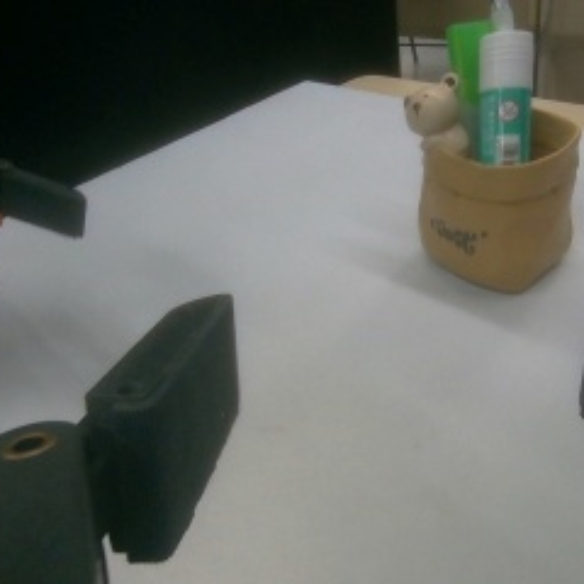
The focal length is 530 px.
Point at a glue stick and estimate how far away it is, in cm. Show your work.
Location: (507, 45)
Edge pixels: (480, 97), (529, 97)
Size in the image = 529 - 480 = 49 px
True size ~ 2.3 cm
Depth = focal length * true size / size in the image = 530 * 2.3 / 49 = 24.9 cm
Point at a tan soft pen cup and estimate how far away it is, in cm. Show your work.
Location: (497, 227)
Edge pixels: (421, 191), (568, 205)
Size in the image = sqrt((568 - 421)**2 + (205 - 191)**2) = 148 px
True size ~ 7.6 cm
Depth = focal length * true size / size in the image = 530 * 7.6 / 148 = 27.2 cm
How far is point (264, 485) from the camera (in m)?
0.220
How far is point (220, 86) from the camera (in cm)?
102.4
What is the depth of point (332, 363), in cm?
26.9
